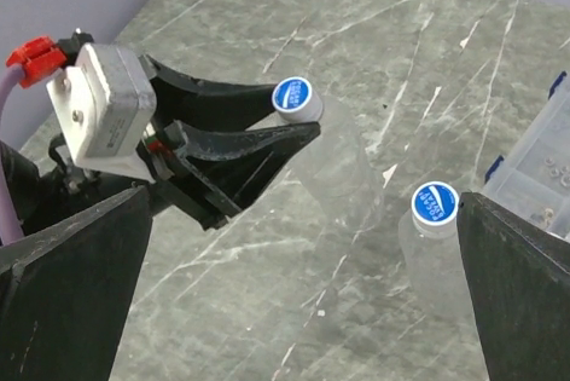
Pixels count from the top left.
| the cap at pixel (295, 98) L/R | left |
